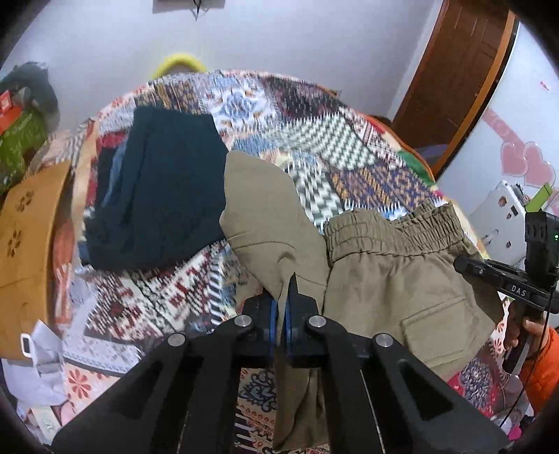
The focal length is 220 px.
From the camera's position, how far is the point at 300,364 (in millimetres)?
66

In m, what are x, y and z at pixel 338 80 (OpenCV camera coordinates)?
(0.488, -1.222, 1.460)

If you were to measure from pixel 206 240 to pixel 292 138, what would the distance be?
0.998ft

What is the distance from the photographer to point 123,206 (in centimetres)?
24.2

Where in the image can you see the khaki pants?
[391,279]

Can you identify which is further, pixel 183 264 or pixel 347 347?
pixel 183 264

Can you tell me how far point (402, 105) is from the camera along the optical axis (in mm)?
1765

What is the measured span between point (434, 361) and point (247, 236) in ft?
0.538

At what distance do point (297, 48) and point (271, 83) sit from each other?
0.972m

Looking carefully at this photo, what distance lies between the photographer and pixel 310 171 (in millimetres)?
324

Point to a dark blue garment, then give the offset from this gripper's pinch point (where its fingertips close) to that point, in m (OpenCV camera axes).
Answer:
[161,188], offset (-0.178, -0.089, 0.152)

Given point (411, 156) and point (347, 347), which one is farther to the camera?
point (411, 156)

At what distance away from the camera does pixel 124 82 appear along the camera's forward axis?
0.804 meters

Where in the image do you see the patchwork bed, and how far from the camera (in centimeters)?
[314,139], 49.3 centimeters

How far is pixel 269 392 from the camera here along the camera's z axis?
0.419ft

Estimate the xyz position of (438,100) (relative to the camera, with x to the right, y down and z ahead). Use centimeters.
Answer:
(150.5, -119.0, 136.3)

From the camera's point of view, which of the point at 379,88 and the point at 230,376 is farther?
the point at 379,88

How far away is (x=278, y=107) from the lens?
1.727 feet

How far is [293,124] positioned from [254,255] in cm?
49.6

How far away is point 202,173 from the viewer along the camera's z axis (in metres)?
0.325
